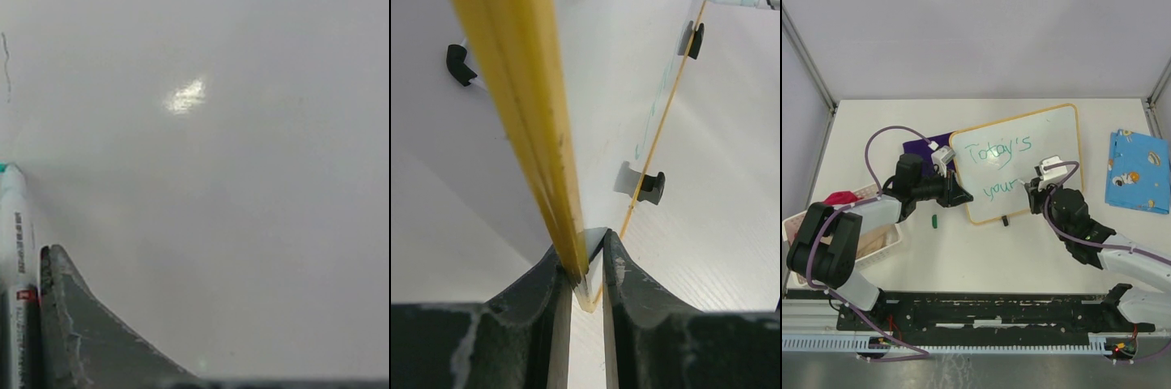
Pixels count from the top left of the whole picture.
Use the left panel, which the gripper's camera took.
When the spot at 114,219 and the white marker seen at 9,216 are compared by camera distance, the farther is the spot at 114,219.
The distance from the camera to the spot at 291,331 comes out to 10 inches.
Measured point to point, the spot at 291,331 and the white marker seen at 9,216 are 5 inches apart.
